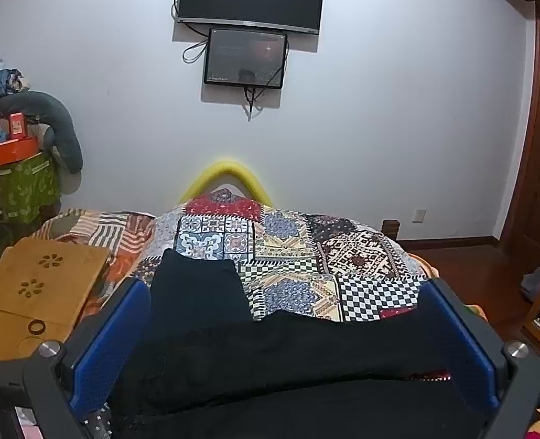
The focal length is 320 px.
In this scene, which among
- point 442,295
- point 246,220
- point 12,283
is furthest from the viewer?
point 246,220

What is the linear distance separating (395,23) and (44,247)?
198.5 centimetres

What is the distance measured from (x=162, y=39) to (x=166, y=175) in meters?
0.736

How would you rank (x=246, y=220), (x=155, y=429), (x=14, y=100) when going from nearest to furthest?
(x=155, y=429) < (x=246, y=220) < (x=14, y=100)

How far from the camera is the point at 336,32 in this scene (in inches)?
59.14

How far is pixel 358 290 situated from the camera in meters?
0.705

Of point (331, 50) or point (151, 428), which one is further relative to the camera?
point (331, 50)

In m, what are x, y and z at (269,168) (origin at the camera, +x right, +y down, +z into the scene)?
(-0.005, -0.283, 1.767)

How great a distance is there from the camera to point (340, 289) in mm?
696

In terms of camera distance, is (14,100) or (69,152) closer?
(14,100)

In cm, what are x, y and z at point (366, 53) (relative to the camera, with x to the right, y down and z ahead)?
(53.4, -91.8, 156.8)

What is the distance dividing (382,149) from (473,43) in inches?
40.32

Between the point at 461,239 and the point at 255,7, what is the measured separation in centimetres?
216.9

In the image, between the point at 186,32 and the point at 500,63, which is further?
the point at 500,63

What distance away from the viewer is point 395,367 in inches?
17.52

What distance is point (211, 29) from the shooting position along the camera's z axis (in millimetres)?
1378

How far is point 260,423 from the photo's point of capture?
337mm

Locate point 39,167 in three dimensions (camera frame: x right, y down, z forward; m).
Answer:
(-1.169, -0.230, 1.308)

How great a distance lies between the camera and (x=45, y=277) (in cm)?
69.2

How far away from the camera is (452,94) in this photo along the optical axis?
172.6cm

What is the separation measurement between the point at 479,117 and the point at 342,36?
3.771 ft

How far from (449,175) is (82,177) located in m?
2.337

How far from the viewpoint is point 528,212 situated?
1.864 meters
